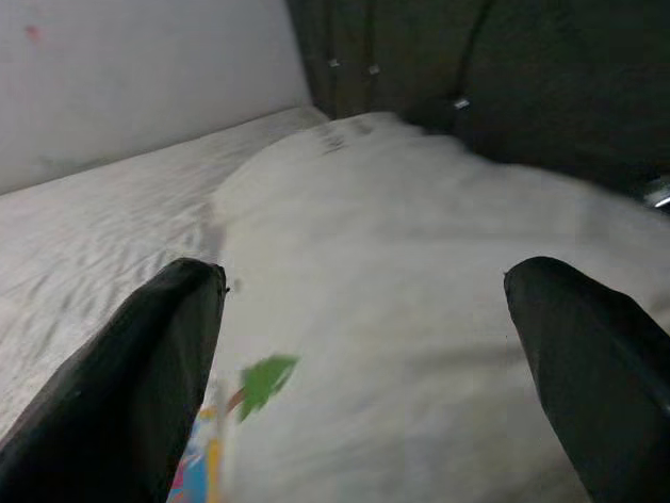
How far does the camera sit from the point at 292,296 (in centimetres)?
28.6

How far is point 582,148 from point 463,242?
141mm

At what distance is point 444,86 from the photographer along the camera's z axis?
0.49m

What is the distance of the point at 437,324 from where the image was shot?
0.741ft

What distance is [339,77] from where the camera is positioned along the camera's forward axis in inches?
36.52

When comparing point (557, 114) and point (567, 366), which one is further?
point (557, 114)

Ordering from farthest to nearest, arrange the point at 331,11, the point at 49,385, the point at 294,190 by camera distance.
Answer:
the point at 331,11
the point at 294,190
the point at 49,385

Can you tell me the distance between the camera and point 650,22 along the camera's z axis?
0.24 metres

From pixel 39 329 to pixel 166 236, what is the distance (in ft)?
0.80

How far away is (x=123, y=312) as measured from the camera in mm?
71

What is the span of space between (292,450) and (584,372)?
0.591 feet

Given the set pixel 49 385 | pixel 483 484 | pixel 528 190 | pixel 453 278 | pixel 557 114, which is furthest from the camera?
pixel 557 114

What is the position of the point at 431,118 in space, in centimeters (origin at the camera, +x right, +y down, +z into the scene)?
(12.3, -16.7, 54.4)

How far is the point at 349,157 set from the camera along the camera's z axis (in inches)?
15.33

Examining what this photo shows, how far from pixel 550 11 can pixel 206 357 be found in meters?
0.34

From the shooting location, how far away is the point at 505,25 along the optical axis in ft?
1.16

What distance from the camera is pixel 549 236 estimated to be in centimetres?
23.7

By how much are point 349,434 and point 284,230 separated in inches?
6.90

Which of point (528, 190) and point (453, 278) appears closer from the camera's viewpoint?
point (453, 278)

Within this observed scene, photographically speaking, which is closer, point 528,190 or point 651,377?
point 651,377

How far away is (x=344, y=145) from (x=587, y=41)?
0.696ft

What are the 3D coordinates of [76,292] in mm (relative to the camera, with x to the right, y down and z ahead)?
(-403, 64, 676)

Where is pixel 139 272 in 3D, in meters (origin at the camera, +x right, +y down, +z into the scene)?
(-0.309, 0.033, 0.686)
